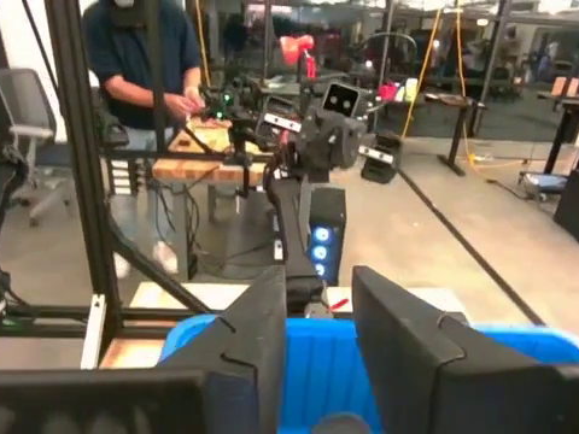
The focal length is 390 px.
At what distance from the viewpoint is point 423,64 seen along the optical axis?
14.826 ft

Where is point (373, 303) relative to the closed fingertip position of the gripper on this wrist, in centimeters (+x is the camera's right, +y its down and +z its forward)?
(0.8, 0.2, -2.1)

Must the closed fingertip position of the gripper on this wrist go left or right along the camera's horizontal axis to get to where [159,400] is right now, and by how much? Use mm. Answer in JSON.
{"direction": "left", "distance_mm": 22}

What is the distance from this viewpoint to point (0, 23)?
2.82m

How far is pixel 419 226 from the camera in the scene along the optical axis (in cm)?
318.7

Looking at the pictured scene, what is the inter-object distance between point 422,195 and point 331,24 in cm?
226.8

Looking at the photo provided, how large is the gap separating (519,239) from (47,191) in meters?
3.67

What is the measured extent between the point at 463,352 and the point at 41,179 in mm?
3353

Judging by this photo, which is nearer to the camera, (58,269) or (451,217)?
(58,269)

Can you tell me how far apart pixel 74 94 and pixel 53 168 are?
2.57 m

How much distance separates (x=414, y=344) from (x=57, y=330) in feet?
2.86

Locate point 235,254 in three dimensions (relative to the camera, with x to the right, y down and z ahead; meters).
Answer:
(-0.330, 0.233, 2.422)

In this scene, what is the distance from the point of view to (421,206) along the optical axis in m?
3.56

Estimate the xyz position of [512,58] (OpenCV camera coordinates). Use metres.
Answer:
(2.597, -1.851, 4.526)

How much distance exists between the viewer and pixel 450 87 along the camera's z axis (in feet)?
15.31

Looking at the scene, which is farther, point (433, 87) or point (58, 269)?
point (433, 87)

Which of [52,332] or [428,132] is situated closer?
[52,332]

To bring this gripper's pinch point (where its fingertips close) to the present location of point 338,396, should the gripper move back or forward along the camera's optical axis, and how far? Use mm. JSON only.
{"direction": "forward", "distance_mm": 467}

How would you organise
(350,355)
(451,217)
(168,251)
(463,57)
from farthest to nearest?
(463,57), (451,217), (168,251), (350,355)

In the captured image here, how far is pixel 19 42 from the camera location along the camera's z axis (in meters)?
2.96

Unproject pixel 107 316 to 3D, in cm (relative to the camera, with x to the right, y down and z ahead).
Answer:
(-34.2, 18.8, 74.0)

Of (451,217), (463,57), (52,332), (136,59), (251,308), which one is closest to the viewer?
(251,308)

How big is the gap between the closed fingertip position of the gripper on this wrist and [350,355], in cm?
48.6

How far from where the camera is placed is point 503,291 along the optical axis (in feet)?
7.89

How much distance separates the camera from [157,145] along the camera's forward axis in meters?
1.78

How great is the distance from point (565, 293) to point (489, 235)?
2.485ft

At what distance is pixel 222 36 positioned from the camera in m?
4.47
